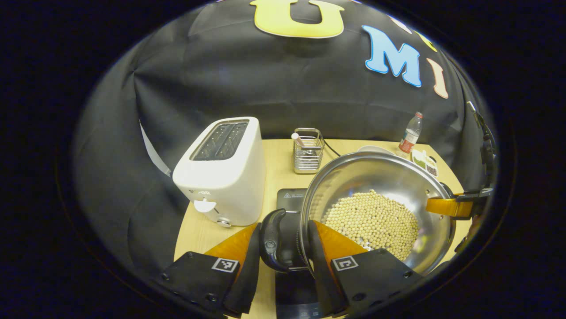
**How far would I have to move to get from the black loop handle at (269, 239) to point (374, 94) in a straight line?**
Roughly 24.0 inches.

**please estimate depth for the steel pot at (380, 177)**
I'd say 8.9 inches.

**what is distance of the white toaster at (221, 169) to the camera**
Depth: 7.4 inches.

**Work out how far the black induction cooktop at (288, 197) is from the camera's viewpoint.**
That's 10.8 inches.

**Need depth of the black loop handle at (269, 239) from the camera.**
It's about 4.2 inches away.

